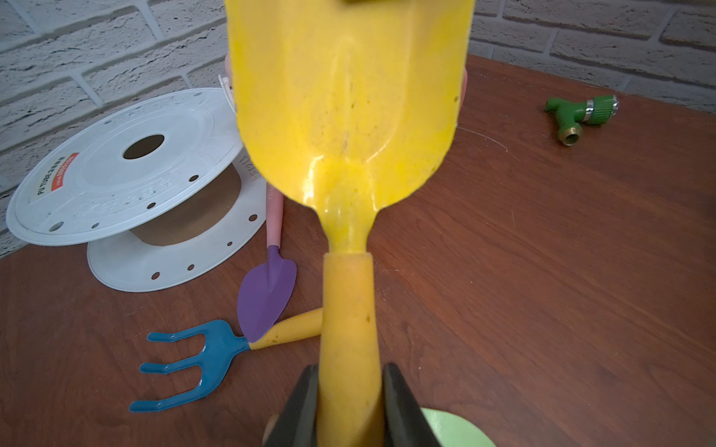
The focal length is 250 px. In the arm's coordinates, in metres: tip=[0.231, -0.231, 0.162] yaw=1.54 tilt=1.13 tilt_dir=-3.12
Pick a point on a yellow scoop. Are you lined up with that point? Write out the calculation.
Yellow scoop: pixel (349, 70)
Going straight down, the gripper lands at: (352, 372)
Error right in the image ≈ 0.005 m
Error up in the image ≈ 0.084 m
Image right, in the arm's axes = (cos(yaw), sin(yaw)) = (cos(1.54), sin(1.54)) = (0.031, 1.000)
Image up, in the arm's axes = (-sin(yaw), cos(yaw)) = (-1.000, 0.031)
Move = error right × image right + error up × image up = 0.005 × (0.031, 1.000) + 0.084 × (-1.000, 0.031) = (-0.084, 0.008) m
New position = tip + move = (0.231, -0.231) + (-0.084, 0.008) = (0.147, -0.223) m
Length of the move = √((-0.084)² + 0.008²) = 0.084 m
Lined up (within 0.02 m)? 0.084 ≥ 0.02, so no
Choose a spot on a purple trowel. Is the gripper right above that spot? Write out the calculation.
Purple trowel: pixel (267, 284)
Going straight down, the gripper lands at: (352, 372)
Error right in the image ≈ -0.117 m
Error up in the image ≈ 0.114 m
Image right, in the arm's axes = (cos(yaw), sin(yaw)) = (cos(1.54), sin(1.54)) = (0.031, 1.000)
Image up, in the arm's axes = (-sin(yaw), cos(yaw)) = (-1.000, 0.031)
Move = error right × image right + error up × image up = -0.117 × (0.031, 1.000) + 0.114 × (-1.000, 0.031) = (-0.118, -0.113) m
New position = tip + move = (0.231, -0.231) + (-0.118, -0.113) = (0.113, -0.344) m
Length of the move = √((-0.118)² + (-0.113)²) = 0.163 m
Lined up (within 0.02 m)? 0.163 ≥ 0.02, so no
